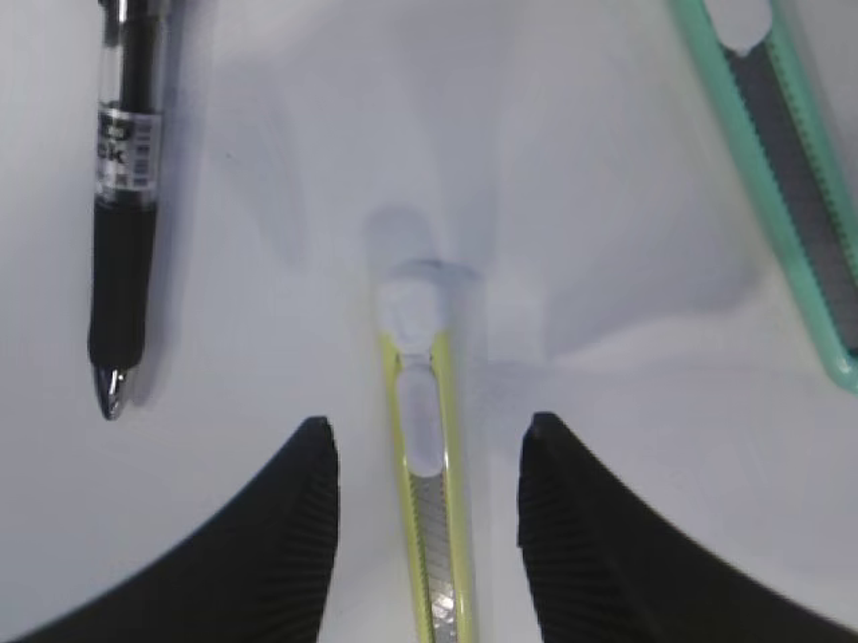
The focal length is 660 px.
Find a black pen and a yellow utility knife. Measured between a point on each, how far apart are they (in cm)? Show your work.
Black pen: at (136, 23), depth ≈ 12.0 cm
Yellow utility knife: at (412, 302), depth ≈ 13.5 cm
Gap across the image ≈ 7.1 cm
Depth gap = 13.5 - 12.0 = 1.5 cm
Total distance = √(gap across the image² + depth gap²) = √(7.1² + 1.5²) = 7.3 cm
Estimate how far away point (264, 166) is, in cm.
13.7
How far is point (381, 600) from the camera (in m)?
0.180
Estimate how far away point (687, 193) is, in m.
0.133
